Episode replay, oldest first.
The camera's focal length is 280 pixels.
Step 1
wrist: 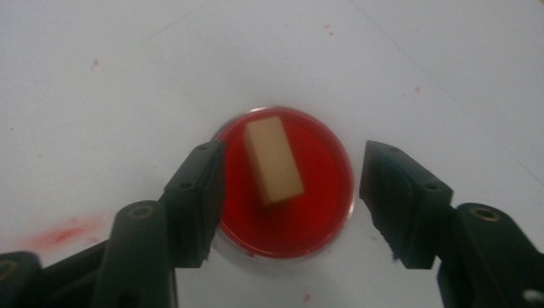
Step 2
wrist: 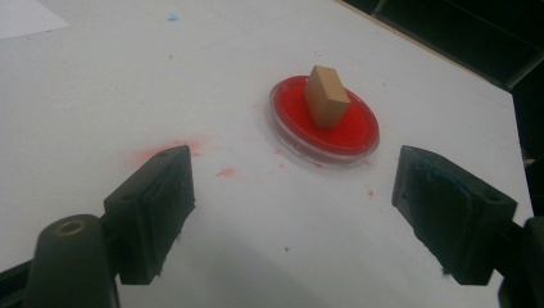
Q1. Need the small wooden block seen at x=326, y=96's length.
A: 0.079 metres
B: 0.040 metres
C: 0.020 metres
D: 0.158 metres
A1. B

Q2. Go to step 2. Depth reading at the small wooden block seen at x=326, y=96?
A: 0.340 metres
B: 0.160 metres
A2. B

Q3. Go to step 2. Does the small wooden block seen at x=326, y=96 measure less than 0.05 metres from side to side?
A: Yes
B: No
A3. A

